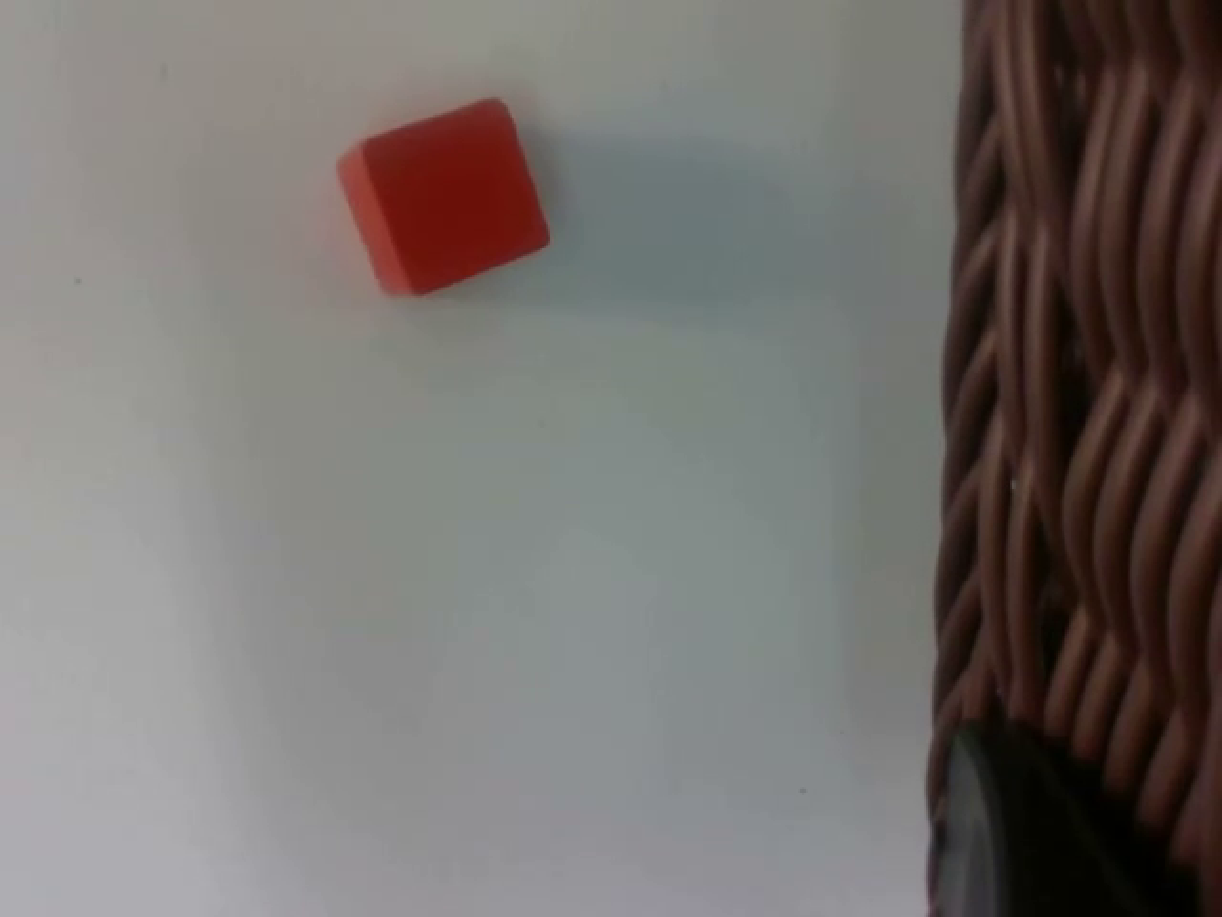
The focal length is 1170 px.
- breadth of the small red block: 3.6 centimetres.
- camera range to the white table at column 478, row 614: 26.2 centimetres.
